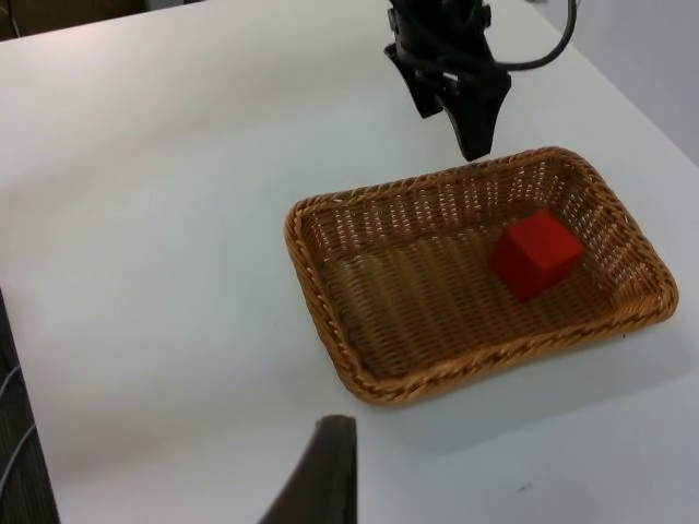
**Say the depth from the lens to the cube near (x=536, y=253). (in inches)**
21.5

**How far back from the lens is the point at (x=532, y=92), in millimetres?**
774

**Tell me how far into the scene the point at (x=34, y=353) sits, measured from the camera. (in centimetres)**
52.5

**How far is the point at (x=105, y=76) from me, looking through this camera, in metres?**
0.710

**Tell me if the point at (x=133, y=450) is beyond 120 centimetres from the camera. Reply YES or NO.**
NO

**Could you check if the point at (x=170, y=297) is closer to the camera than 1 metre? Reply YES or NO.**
YES

